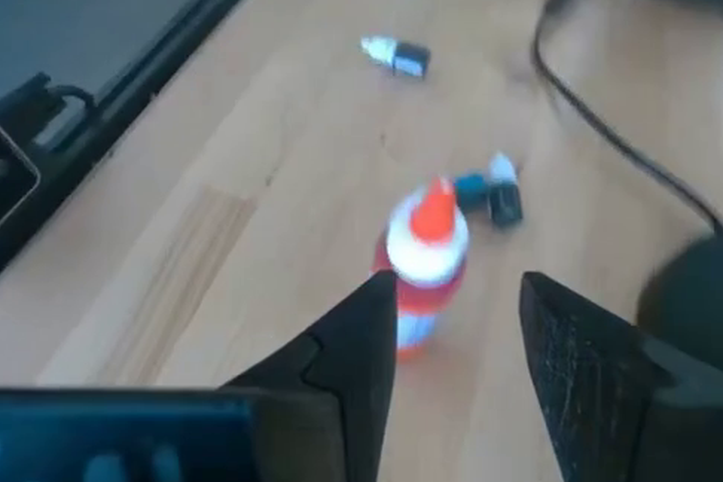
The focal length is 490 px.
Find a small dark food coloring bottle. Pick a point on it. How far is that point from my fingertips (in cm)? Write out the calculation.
Where the fingertips would meet: pixel (462, 305), depth: about 10.9 cm
Small dark food coloring bottle: pixel (405, 55), depth: about 33.6 cm
Ahead = object depth - fingertip depth = 33.6 - 10.9 = 22.7 cm
Right of the fingertips: about -1.7 cm
Down from the fingertips: about -13.4 cm
Straight-line distance = sqrt(ahead^2 + right^2 + down^2) = sqrt(22.7^2 + (-1.7)^2 + (-13.4)^2) = 26.4 cm
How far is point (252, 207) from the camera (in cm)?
26.8
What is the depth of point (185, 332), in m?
0.227
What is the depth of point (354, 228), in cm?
27.0
